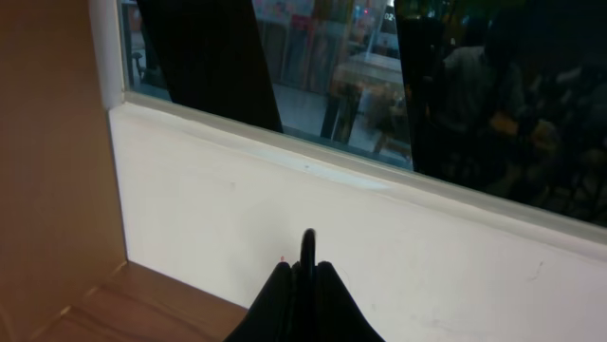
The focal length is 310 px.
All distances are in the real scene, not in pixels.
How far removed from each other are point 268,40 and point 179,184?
0.979 feet

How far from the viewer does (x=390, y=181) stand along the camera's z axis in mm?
445

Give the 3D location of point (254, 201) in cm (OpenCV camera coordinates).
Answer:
(-8.6, 5.1, 52.3)

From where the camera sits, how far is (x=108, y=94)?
517mm

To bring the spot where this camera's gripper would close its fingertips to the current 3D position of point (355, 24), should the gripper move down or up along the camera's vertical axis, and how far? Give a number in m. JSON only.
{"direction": "up", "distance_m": 0.228}

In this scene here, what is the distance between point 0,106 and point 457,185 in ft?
2.02

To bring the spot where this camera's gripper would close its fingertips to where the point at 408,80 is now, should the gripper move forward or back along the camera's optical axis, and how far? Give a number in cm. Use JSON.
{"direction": "forward", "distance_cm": 32.1}

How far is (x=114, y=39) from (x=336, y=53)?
354 millimetres

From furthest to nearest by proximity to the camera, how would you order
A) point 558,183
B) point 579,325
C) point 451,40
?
1. point 579,325
2. point 558,183
3. point 451,40

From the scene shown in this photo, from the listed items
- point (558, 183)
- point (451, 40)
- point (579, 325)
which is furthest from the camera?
point (579, 325)

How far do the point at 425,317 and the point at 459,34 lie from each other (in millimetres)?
435

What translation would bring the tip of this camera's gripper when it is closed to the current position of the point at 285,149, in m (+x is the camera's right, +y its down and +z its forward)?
(-0.031, -0.067, 0.379)

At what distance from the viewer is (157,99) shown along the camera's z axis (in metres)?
0.53

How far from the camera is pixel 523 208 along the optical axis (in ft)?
1.40

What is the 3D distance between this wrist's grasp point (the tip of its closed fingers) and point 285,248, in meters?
0.46

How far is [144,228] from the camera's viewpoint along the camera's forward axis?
634mm

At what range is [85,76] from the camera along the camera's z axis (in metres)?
0.47

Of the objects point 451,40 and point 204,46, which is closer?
point 451,40

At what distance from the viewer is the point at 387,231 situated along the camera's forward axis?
471 mm

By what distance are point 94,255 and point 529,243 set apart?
0.74 m

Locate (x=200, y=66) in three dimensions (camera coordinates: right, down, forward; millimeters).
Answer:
(-168, -167, 491)

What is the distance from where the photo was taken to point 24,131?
1.365ft

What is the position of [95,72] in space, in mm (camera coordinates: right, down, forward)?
(-337, -158, 489)

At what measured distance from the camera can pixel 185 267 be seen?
25.36 inches

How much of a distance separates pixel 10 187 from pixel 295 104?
411 millimetres

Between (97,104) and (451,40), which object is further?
(97,104)

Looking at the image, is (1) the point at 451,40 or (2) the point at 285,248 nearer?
(1) the point at 451,40
